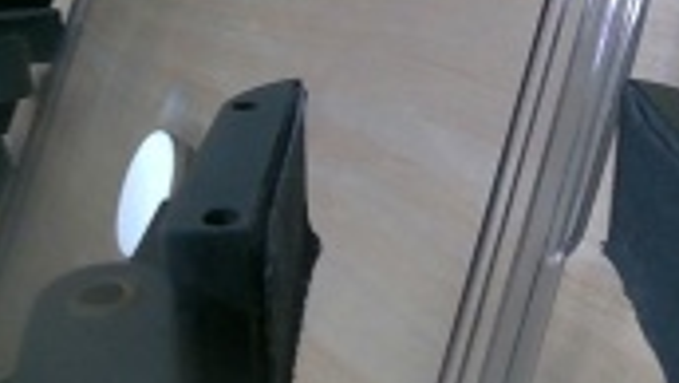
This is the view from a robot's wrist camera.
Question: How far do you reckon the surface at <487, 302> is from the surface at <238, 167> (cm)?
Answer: Roughly 6 cm.

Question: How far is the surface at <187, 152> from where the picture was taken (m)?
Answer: It's roughly 0.24 m from the lens.

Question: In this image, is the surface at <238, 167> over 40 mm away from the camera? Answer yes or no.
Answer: Yes.

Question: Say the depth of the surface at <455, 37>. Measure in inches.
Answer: I'd say 6 in.

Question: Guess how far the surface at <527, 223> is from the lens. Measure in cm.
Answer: About 13 cm from the camera.

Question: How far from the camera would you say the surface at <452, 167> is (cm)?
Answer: That's 15 cm.

